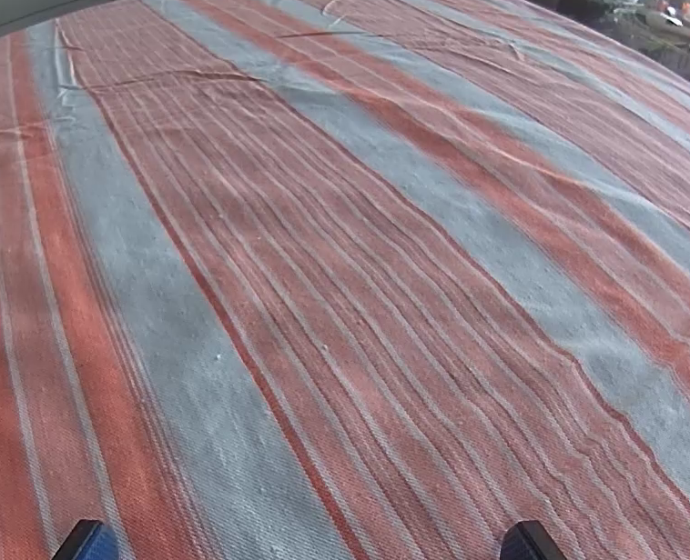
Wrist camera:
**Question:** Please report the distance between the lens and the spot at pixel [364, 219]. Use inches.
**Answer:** About 7.5 inches.

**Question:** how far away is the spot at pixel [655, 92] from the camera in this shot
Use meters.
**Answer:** 0.329 meters or so.

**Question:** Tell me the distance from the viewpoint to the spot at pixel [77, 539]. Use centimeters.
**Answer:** The camera is 8.8 centimeters from the spot at pixel [77, 539].

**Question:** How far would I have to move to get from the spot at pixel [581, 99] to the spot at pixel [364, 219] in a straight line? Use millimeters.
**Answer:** It's about 186 millimeters.

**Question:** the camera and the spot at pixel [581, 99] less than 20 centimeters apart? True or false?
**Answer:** False.

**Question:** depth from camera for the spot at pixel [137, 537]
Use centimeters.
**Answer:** It's about 10.6 centimeters away.

